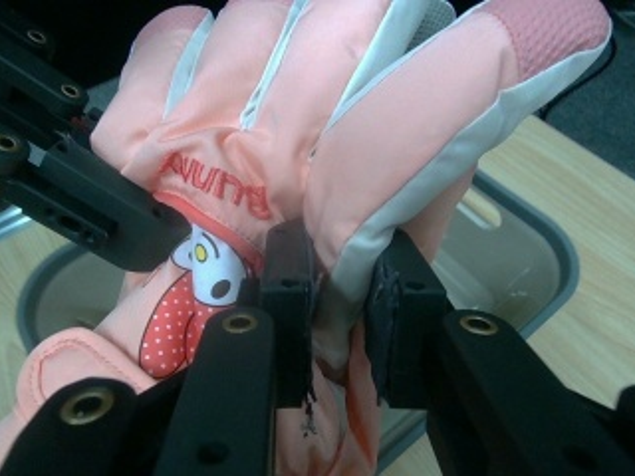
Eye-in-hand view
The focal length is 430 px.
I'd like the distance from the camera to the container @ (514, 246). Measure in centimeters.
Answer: 27.4 centimetres.
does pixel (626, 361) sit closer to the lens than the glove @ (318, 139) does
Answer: No.
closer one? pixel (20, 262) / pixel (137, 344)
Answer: Pixel (137, 344).
